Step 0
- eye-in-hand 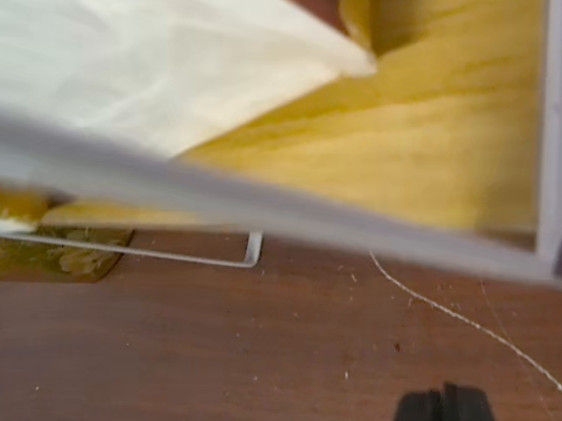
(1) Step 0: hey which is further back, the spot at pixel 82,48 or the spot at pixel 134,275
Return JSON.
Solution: {"value": "spot at pixel 134,275"}
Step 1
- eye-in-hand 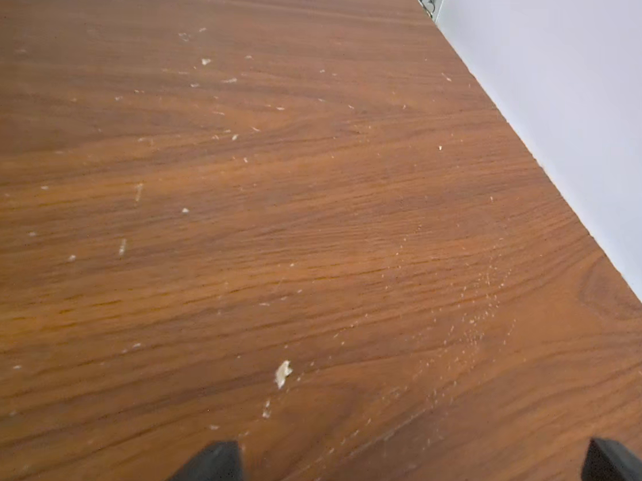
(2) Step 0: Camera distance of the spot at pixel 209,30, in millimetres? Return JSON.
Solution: {"value_mm": 77}
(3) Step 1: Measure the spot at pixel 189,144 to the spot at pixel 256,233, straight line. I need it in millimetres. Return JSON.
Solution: {"value_mm": 72}
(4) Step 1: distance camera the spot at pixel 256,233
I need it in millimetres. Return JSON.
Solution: {"value_mm": 217}
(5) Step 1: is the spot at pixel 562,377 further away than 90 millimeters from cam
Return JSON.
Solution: {"value": true}
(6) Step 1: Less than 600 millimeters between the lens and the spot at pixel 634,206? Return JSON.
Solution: {"value": true}
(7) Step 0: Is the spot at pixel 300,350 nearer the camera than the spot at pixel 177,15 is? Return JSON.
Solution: {"value": false}
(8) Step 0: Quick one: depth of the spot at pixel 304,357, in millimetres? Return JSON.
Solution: {"value_mm": 331}
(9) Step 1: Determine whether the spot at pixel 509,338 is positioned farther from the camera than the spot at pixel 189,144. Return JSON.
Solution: {"value": false}
